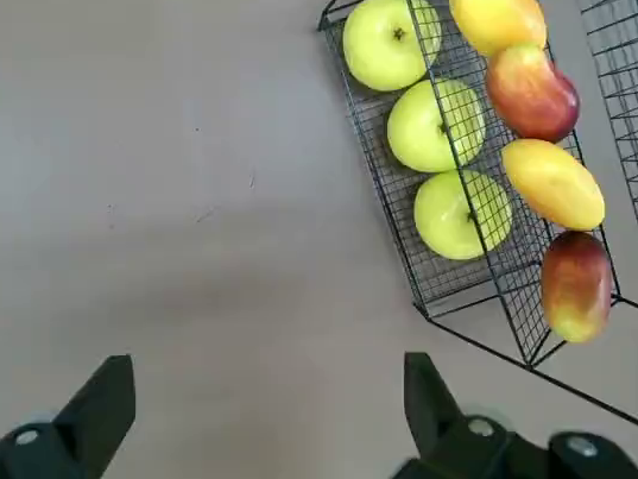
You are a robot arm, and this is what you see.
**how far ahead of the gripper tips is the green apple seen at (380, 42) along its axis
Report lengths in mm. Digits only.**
366

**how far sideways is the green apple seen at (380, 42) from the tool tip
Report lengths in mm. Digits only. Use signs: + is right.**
+96

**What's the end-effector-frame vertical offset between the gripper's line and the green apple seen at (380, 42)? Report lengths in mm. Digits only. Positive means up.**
+180

